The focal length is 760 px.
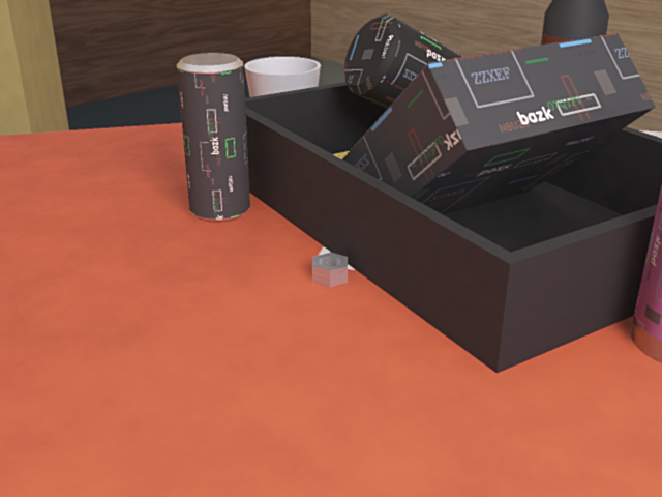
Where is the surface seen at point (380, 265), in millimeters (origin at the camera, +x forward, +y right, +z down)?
(546, 35, 12)

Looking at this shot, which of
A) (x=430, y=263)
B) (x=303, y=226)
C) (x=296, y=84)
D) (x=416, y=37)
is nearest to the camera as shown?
(x=430, y=263)

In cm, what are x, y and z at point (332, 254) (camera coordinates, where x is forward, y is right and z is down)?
(57.2, 0.1, 0.4)

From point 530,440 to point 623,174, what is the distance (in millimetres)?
327

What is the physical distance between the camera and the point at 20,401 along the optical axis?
43.7cm

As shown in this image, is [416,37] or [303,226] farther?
[416,37]

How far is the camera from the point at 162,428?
1.367 feet

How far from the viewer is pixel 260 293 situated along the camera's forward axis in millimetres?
547

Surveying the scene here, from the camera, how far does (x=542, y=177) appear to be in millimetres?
671

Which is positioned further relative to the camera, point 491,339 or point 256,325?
point 256,325

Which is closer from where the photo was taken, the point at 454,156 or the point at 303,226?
the point at 454,156

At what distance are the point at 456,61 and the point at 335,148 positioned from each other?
0.961 feet

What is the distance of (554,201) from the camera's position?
688 mm

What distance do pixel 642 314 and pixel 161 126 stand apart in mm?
597

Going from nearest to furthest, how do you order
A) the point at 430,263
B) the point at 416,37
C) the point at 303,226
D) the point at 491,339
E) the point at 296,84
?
the point at 491,339
the point at 430,263
the point at 303,226
the point at 416,37
the point at 296,84

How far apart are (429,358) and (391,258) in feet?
0.28

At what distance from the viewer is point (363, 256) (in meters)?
0.56

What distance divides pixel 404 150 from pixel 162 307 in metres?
0.20

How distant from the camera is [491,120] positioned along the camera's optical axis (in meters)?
0.51

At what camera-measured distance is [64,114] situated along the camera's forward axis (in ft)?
6.21

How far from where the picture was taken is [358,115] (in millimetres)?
791

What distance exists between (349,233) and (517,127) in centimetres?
14.5

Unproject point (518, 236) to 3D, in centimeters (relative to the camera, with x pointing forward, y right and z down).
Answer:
(62.3, 15.3, -1.0)
